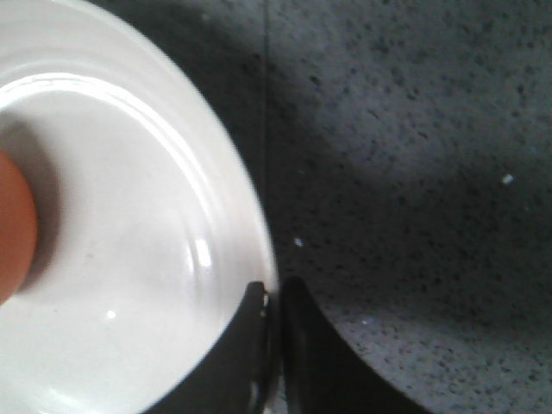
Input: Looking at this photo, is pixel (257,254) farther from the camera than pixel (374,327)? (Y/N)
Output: N
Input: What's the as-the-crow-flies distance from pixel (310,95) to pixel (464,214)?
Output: 7 cm
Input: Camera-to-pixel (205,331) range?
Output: 16 cm
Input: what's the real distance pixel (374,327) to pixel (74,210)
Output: 13 cm
